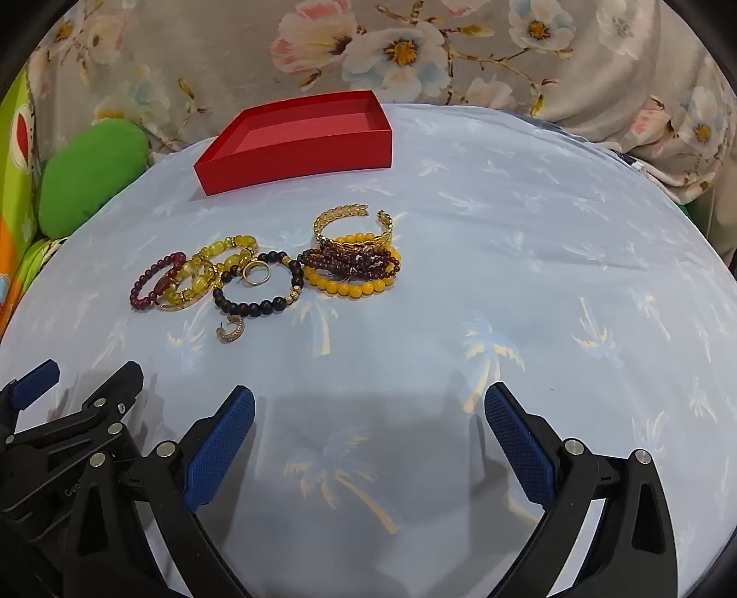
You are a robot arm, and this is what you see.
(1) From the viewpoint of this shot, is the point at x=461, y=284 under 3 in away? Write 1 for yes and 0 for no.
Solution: 0
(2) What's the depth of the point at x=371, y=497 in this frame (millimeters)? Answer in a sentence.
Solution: The point at x=371, y=497 is at a depth of 99 mm.
